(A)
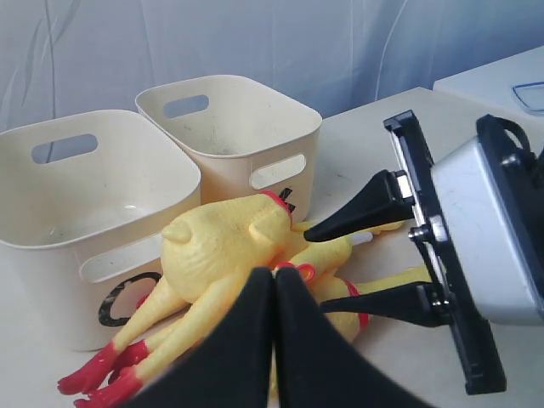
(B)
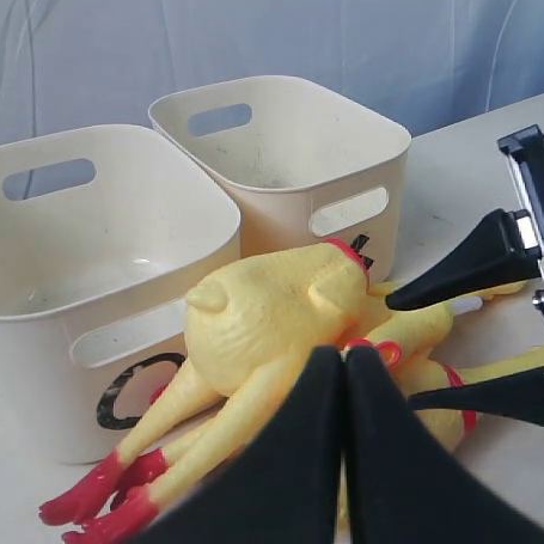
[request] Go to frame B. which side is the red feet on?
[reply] left
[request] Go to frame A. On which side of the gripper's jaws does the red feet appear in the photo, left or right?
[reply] left
